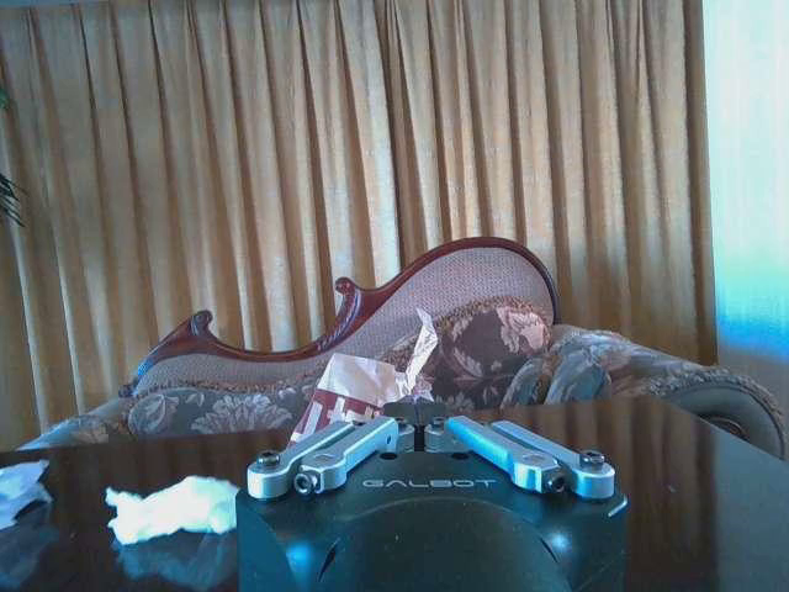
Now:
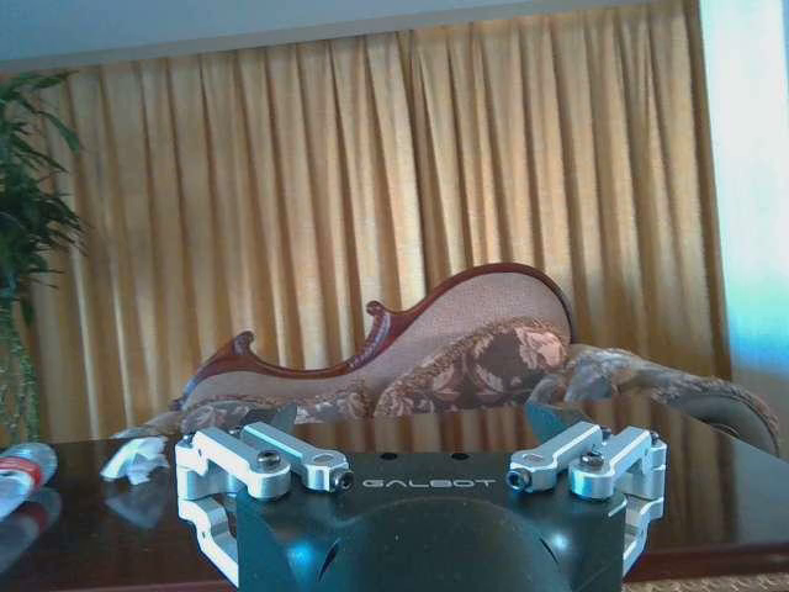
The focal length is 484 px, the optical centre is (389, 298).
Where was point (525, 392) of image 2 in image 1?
[506, 378]
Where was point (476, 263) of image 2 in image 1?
[454, 237]
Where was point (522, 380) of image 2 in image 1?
[502, 364]
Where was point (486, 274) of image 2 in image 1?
[465, 249]
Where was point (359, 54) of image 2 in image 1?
[329, 5]
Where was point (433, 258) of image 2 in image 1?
[408, 231]
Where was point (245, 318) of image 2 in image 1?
[206, 295]
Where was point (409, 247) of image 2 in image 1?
[383, 219]
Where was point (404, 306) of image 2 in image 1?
[377, 283]
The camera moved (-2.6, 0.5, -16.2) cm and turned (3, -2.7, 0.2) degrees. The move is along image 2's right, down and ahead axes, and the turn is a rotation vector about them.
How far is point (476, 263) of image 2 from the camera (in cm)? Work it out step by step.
Match in image 1: (454, 237)
Lens distortion: small
Corrected for the turn = (454, 237) rotated by (-3, 2.7, -0.2) degrees = (477, 262)
Disparity in x = 477 − 476 = 1 px, too small to triangulate
Depth by eye ≈ 255.3 cm
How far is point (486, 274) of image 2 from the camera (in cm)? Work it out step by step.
Match in image 1: (465, 249)
Lens distortion: small
Corrected for the turn = (465, 249) rotated by (-3, 2.7, -0.2) degrees = (488, 274)
Disparity in x = 488 − 486 = 2 px, too small to triangulate
Depth by eye ≈ 199.5 cm
